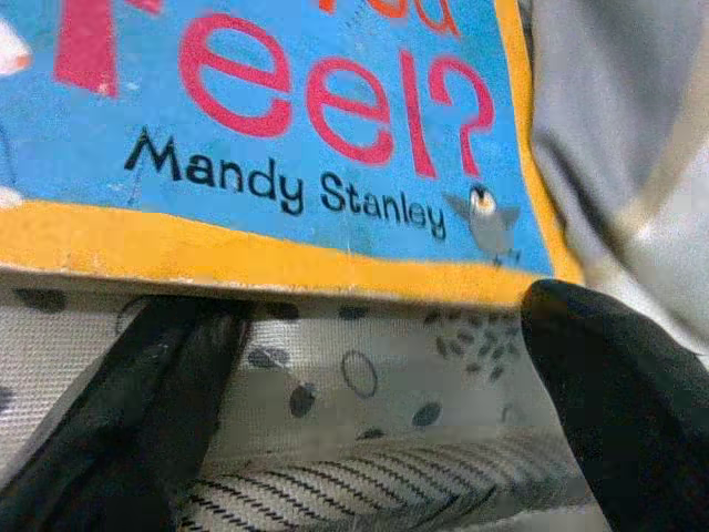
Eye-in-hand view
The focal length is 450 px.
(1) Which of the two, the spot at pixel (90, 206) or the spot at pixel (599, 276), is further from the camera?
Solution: spot at pixel (599, 276)
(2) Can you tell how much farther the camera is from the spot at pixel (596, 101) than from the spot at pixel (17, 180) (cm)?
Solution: 6.3
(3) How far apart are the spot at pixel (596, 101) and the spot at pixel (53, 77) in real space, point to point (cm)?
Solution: 13.4
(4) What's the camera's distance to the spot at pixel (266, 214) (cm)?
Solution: 8.4
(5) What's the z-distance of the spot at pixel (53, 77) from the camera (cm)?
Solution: 7.2
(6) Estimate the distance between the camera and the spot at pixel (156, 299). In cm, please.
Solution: 7.7
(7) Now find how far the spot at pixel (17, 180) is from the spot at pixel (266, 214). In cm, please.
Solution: 3.8
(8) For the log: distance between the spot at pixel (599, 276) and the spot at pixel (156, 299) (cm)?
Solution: 11.4
